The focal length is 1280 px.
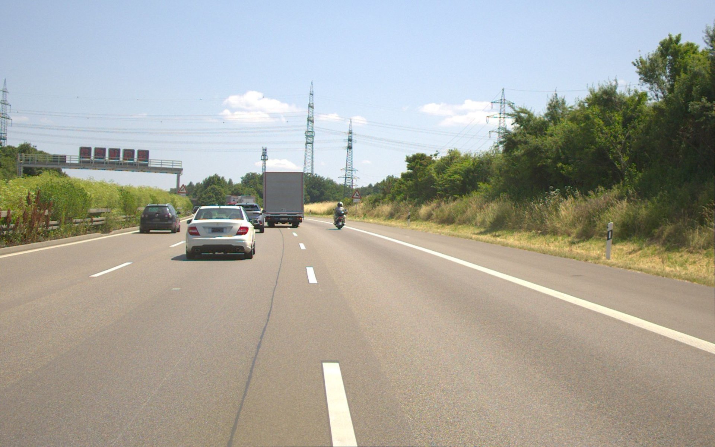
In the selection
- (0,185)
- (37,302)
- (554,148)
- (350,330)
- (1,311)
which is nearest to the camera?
(350,330)

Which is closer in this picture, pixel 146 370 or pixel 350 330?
pixel 146 370

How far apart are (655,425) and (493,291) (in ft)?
44.5

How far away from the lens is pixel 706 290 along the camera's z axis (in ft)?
77.4

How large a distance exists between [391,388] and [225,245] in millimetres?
21424

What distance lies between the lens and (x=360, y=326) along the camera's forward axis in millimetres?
15917

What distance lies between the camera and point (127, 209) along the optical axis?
2514 inches

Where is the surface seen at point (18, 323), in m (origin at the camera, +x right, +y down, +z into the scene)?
(-4.21, 1.30, 15.98)

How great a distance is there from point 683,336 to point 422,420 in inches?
273

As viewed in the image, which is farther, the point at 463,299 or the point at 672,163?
the point at 672,163

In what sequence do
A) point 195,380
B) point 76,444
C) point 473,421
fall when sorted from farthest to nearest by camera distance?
1. point 195,380
2. point 473,421
3. point 76,444

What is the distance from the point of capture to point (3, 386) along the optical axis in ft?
34.6

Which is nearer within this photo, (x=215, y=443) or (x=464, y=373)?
(x=215, y=443)

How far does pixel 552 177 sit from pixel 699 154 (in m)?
23.8

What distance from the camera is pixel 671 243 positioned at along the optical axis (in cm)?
3933

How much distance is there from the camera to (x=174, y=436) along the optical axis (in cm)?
832

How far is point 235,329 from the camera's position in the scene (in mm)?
15252

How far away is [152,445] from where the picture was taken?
8034 millimetres

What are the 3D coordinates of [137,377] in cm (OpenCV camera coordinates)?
(-189, 137, 1111)

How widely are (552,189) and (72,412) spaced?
6025cm

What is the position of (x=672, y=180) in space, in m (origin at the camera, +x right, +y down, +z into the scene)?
(12.27, -1.49, 49.33)

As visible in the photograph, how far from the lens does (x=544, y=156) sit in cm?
6359

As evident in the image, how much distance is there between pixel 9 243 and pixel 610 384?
98.3 feet
